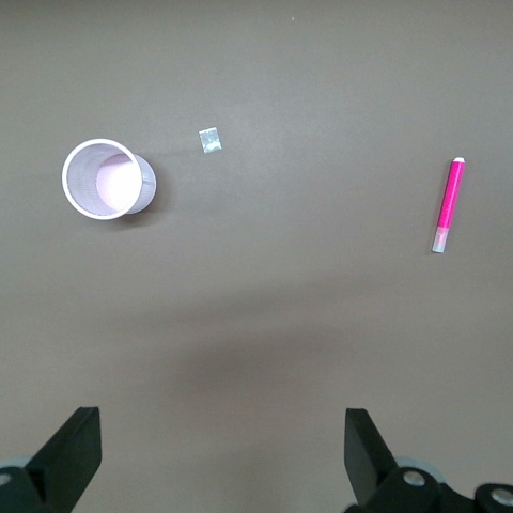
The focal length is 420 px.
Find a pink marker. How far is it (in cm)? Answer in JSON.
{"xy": [459, 162], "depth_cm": 55.8}
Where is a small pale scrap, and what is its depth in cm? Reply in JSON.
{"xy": [210, 136], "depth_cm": 55.3}
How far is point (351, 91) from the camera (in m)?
0.549
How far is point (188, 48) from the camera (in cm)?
53.7
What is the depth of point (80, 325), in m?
0.586
